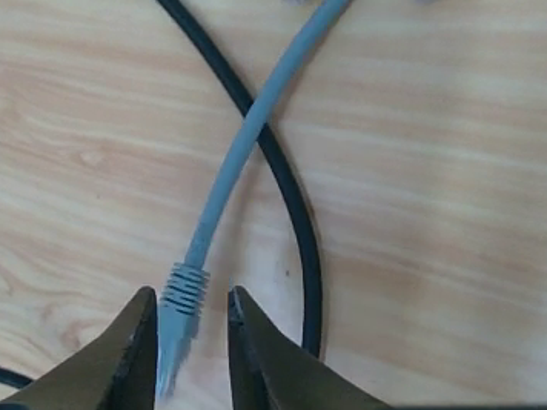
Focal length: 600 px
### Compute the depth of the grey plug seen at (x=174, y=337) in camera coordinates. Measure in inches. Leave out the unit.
7.7

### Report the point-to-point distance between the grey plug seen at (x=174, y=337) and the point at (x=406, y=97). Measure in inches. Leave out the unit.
4.2

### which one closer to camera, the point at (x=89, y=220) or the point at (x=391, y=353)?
point at (x=391, y=353)

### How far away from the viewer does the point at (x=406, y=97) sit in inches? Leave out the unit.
7.4

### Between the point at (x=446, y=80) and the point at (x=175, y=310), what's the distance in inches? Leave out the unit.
4.4

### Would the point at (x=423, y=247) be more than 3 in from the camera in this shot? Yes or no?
Yes

